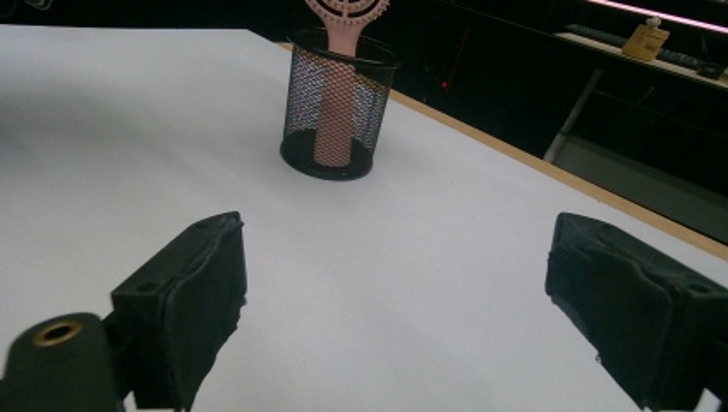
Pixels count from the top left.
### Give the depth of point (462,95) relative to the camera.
70.9 in

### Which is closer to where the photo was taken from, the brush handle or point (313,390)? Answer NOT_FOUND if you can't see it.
Point (313,390)

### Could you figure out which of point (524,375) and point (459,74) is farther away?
Point (459,74)

